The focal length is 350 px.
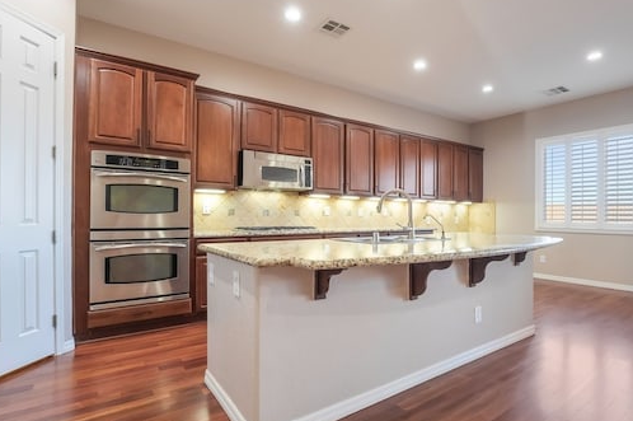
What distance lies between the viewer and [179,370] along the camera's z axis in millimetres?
2543

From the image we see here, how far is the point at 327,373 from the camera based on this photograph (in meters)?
1.86

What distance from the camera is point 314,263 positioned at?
57.6 inches

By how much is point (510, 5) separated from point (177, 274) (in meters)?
3.92

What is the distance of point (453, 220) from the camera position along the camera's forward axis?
6804mm

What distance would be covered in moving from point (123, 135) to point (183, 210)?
82 cm

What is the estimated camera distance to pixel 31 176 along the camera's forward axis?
106 inches

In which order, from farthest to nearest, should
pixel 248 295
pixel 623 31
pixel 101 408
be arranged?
pixel 623 31 > pixel 101 408 > pixel 248 295

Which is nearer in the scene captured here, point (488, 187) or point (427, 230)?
point (427, 230)

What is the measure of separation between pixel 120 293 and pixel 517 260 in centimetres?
346

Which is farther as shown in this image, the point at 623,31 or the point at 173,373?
the point at 623,31

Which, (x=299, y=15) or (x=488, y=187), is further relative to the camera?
(x=488, y=187)

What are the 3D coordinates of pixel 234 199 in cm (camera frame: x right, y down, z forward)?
(-99, -14, 446)

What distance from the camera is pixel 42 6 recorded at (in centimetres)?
281

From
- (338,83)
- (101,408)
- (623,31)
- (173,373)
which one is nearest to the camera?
(101,408)

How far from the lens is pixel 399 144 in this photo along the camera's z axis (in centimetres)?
556

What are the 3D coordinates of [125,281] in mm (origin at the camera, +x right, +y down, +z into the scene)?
(-1659, 626, 3267)

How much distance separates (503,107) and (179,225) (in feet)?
18.1

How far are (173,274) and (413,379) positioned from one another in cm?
240

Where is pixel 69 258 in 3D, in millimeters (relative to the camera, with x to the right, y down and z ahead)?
(-1922, 380, 2967)

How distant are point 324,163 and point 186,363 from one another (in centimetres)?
295

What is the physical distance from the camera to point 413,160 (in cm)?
573

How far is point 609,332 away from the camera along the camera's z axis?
119 inches
